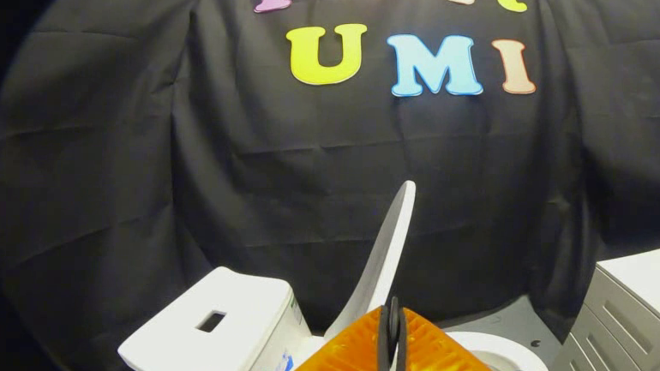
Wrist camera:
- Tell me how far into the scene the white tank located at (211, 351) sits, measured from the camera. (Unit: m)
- 0.279 meters.
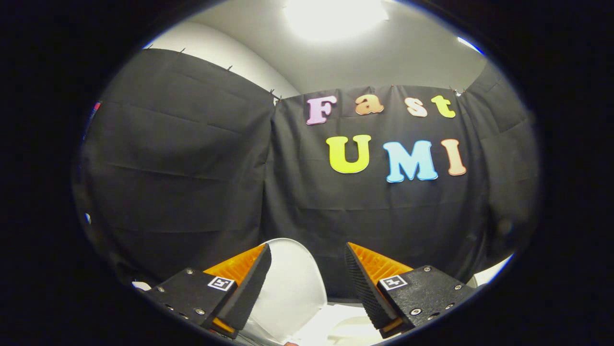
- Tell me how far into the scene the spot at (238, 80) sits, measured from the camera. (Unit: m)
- 0.984 meters.
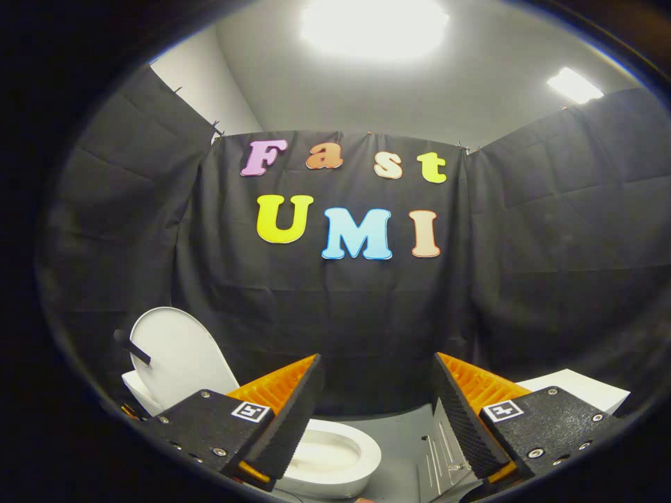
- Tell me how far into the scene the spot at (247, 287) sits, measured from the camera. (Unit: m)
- 1.124 meters.
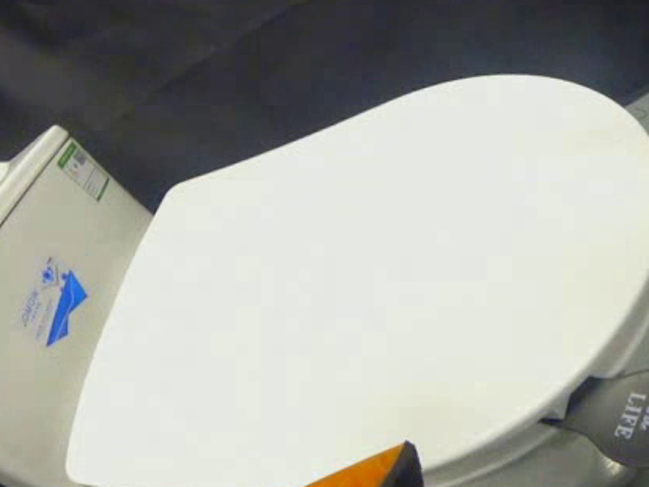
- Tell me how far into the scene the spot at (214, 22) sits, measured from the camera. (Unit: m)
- 0.904 meters.
